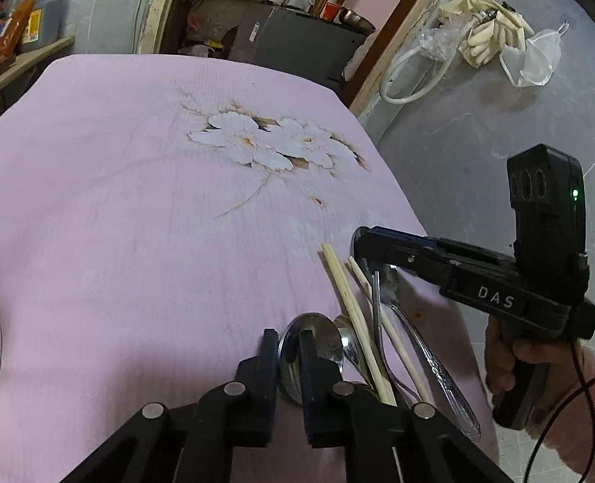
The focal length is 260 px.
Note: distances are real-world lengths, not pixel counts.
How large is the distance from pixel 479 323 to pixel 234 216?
66.0cm

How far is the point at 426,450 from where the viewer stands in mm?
43

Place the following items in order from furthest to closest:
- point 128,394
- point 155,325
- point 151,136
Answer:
1. point 151,136
2. point 155,325
3. point 128,394

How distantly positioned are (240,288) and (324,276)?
0.053m

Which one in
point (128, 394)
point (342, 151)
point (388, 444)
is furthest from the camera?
point (342, 151)

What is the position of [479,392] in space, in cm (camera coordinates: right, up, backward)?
(15.7, -12.1, -15.6)

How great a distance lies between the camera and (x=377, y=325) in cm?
14.4

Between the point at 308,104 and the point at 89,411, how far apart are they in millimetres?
384

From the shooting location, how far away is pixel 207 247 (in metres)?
0.136

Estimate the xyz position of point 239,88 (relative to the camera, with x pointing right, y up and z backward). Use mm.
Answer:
(-71, 199, -293)

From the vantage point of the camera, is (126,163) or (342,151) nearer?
(126,163)

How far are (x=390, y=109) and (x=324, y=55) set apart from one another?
425mm

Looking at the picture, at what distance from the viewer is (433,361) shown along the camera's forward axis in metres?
0.149

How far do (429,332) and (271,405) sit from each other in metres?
0.145

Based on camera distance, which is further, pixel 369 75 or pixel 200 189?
pixel 369 75

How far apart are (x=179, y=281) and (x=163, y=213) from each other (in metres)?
0.045

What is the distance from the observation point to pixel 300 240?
16.5 cm

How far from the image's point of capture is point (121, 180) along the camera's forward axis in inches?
5.51

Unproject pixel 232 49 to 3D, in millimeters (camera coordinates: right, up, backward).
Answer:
(-327, 1044, -1116)

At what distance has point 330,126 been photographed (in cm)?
31.2

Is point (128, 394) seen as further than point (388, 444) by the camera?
Yes

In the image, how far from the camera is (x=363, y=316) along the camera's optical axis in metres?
0.148

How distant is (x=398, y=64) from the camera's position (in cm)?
64.9
